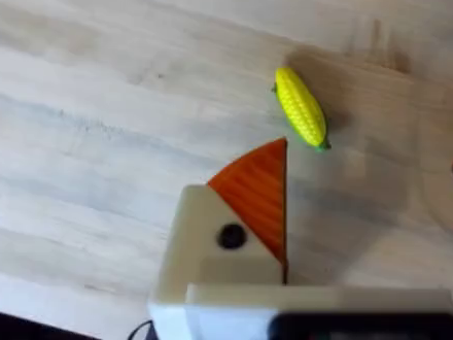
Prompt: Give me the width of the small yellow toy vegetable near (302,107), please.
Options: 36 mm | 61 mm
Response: 36 mm

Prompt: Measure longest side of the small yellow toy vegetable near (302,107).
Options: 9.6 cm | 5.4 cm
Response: 9.6 cm

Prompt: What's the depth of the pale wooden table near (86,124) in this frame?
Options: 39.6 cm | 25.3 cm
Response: 39.6 cm

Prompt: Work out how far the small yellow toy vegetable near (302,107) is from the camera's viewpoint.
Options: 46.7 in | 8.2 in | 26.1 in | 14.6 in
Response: 14.6 in

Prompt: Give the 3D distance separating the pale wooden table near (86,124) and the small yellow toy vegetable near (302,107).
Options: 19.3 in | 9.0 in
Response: 9.0 in

